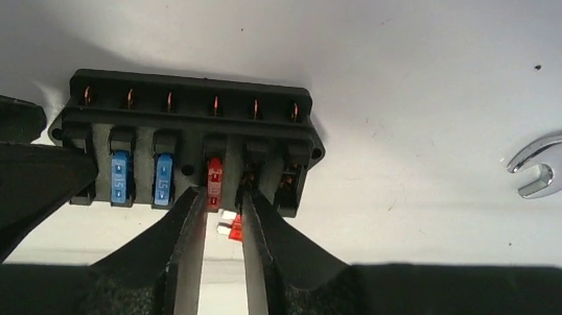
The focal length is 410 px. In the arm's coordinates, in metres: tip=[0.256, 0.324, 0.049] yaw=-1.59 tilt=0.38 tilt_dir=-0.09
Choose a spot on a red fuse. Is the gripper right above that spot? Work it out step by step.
Red fuse: at (215, 173)
Where the gripper would land: (216, 188)
Offset right in the picture ≈ 0.000 m
Offset up in the picture ≈ 0.007 m
Picture right, in the arm's axes = (cos(yaw), sin(yaw)) = (cos(-1.59), sin(-1.59)) = (-0.019, -1.000)
Picture up, in the arm's axes = (-sin(yaw), cos(yaw)) = (1.000, -0.019)
Move = offset right × picture right + offset up × picture up = 0.000 × (-0.019, -1.000) + 0.007 × (1.000, -0.019) = (0.007, 0.000) m
Target = tip + move = (0.256, 0.324) + (0.007, 0.000) = (0.263, 0.324) m
Distance to move = √(0.007² + 0.000²) = 0.007 m
Lined up (within 0.02 m)? 0.007 < 0.02, so yes
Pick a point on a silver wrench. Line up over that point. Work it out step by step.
Silver wrench: at (543, 154)
Where the gripper would land: (216, 188)
Offset right in the picture ≈ 0.151 m
Offset up in the picture ≈ -0.006 m (measured in the arm's xy plane; from this camera angle, the point appears above the landing spot)
Picture right, in the arm's axes = (cos(yaw), sin(yaw)) = (cos(-1.59), sin(-1.59)) = (-0.019, -1.000)
Picture up, in the arm's axes = (-sin(yaw), cos(yaw)) = (1.000, -0.019)
Move = offset right × picture right + offset up × picture up = 0.151 × (-0.019, -1.000) + (-0.006) × (1.000, -0.019) = (-0.009, -0.151) m
Target = tip + move = (0.256, 0.324) + (-0.009, -0.151) = (0.247, 0.173) m
Distance to move = √((-0.009)² + (-0.151)²) = 0.151 m
Lined up to begin with (within 0.02 m)? 0.151 ≥ 0.02, so no
